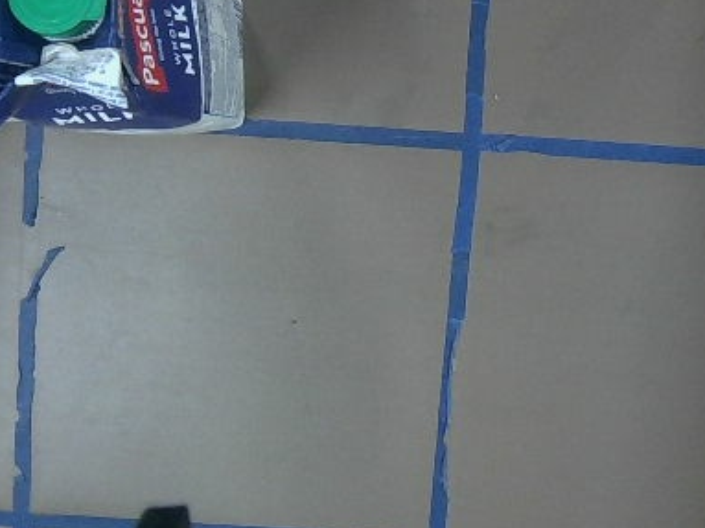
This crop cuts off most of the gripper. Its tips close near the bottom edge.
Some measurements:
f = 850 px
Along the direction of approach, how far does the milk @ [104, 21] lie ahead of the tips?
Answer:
about 13.1 centimetres
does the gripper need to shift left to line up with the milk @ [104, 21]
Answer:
yes
